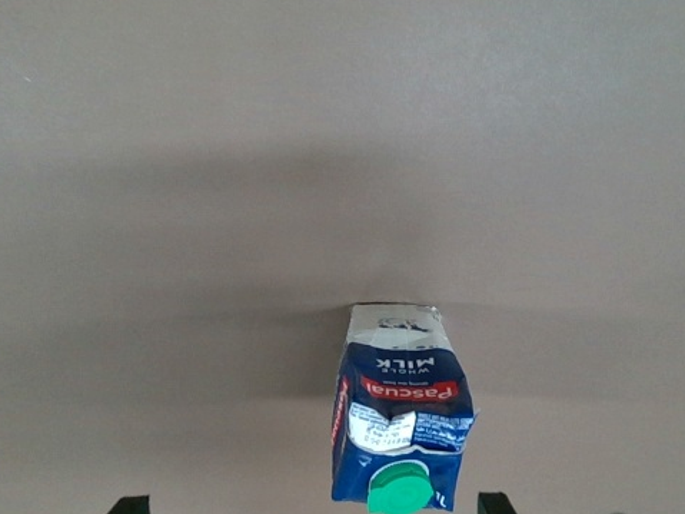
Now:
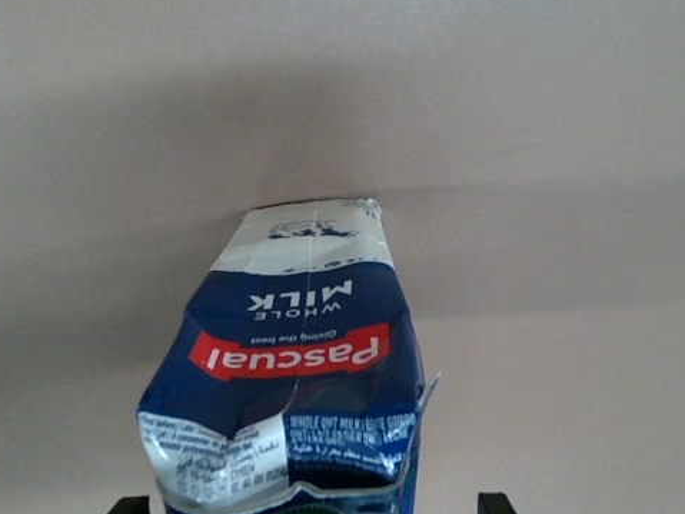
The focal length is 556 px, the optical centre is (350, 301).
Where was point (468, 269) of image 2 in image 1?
[492, 361]
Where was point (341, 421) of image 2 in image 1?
[440, 417]
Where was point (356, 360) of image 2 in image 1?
[440, 396]
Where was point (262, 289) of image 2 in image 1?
[382, 356]
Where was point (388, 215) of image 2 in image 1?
[445, 319]
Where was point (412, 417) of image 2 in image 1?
[471, 420]
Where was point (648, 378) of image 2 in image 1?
[613, 456]
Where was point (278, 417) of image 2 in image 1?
[412, 411]
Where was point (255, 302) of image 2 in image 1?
[380, 363]
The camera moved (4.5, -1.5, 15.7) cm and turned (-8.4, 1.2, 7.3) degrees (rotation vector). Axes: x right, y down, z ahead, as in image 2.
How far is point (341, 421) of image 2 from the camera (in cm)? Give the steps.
Same point in image 1: (440, 417)
Lens distortion: small
Without the rotation = (440, 417) rotated by (8.4, -1.2, -7.3) degrees = (435, 323)
Shift in y = 323 - 421 = -98 px
Pixels from centre = 323 - 301 = 22 px
Depth = (focal length · move down - pixels from centre · move ahead) / shift = (556 · (-1.5) - 22 · 15.7) / (-98) = (-834 - 345.4) / (-98) = -1179.4 / (-98) = 12.0 cm
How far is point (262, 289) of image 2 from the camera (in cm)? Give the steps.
Same point in image 1: (382, 356)
Lens distortion: small
Without the rotation = (382, 356) rotated by (8.4, -1.2, -7.3) degrees = (372, 271)
Shift in x = 372 - 262 = 110 px
Pixels from centre = 372 - 350 = 22 px
Depth = (focal length · move right - pixels from centre · move ahead) / shift = (556 · 4.5 - 22 · 15.7) / 110 = (2502 - 345.4) / 110 = 2156.6 / 110 = 19.6 cm
